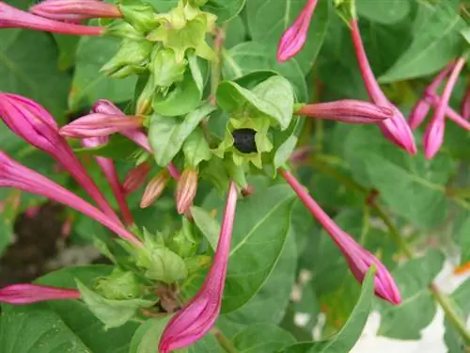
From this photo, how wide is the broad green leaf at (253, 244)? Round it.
About 2 cm.

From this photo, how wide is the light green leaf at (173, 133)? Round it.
About 1 cm.

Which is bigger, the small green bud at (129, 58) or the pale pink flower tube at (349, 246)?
The pale pink flower tube.

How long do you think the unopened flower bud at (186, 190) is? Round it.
About 1 cm.

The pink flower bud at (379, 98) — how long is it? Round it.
About 4 cm.

